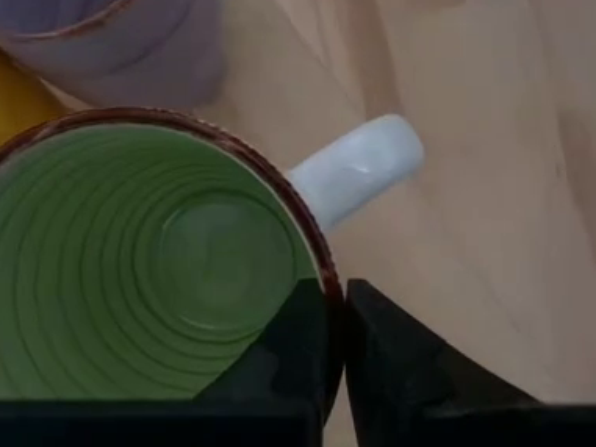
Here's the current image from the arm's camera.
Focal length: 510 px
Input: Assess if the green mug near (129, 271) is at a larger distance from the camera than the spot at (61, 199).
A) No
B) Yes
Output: B)
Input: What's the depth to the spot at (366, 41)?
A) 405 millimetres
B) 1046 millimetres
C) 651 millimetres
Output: A)
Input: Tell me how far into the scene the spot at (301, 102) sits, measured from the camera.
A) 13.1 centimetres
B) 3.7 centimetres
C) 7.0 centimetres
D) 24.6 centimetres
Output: D)
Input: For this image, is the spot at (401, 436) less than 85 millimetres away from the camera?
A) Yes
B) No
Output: A)
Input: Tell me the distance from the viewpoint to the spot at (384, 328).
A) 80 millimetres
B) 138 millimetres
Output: A)
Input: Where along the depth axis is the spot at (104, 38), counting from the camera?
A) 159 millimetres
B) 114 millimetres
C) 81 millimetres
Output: A)
